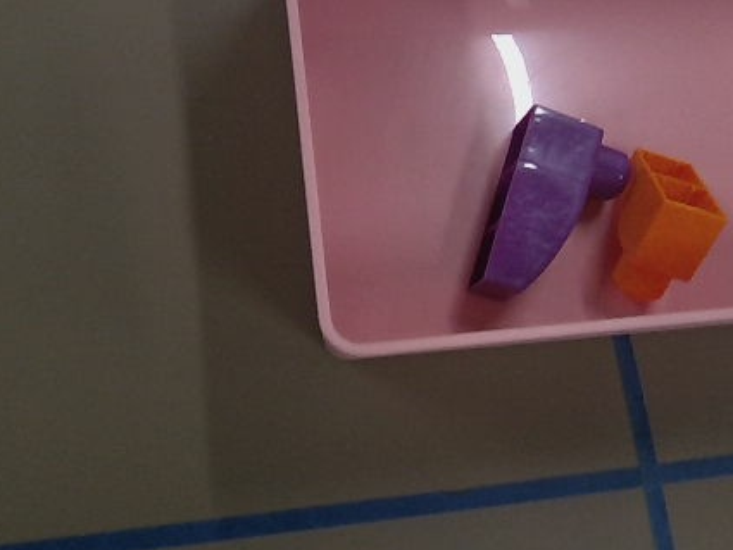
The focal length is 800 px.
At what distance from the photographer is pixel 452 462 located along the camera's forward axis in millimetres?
370

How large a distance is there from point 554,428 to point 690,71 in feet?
0.651

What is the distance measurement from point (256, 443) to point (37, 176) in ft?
0.524

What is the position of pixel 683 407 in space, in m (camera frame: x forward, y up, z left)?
(0.385, -0.064, -0.152)

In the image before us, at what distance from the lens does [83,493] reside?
1.152ft

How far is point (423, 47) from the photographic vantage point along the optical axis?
0.398m

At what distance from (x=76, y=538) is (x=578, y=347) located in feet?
0.789

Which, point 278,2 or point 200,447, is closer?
point 200,447

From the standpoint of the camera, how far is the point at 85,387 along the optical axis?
36.1 centimetres

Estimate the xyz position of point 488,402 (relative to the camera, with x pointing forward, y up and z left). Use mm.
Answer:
(375, -59, -57)

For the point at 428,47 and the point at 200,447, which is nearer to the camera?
the point at 200,447

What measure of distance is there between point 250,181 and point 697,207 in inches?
8.06

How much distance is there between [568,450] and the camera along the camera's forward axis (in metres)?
0.375

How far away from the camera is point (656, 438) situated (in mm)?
379

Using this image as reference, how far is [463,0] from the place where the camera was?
0.404 metres

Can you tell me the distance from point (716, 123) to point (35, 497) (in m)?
0.370

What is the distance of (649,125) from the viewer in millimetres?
403

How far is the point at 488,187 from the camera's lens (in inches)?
15.25

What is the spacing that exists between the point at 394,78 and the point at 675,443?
0.728 ft

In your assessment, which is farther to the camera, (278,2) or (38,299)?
(278,2)

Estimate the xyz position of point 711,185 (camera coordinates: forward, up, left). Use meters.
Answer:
(0.399, 0.045, -0.173)
